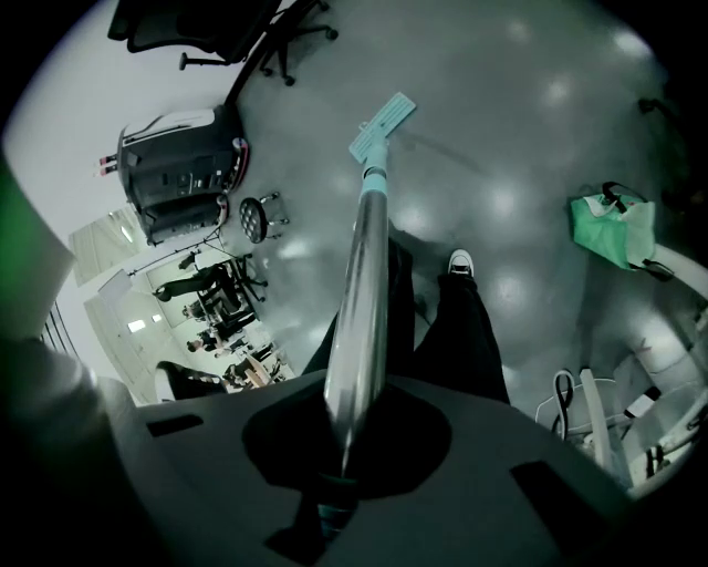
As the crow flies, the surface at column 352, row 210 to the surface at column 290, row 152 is 61cm.
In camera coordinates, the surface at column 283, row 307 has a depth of 179cm.
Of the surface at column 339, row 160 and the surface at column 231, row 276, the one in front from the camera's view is the surface at column 339, row 160.
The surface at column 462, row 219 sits 58cm from the camera.
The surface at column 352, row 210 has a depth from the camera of 84cm.
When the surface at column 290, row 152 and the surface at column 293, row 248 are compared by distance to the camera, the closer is the surface at column 290, row 152.
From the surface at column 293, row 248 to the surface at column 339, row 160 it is 73cm.
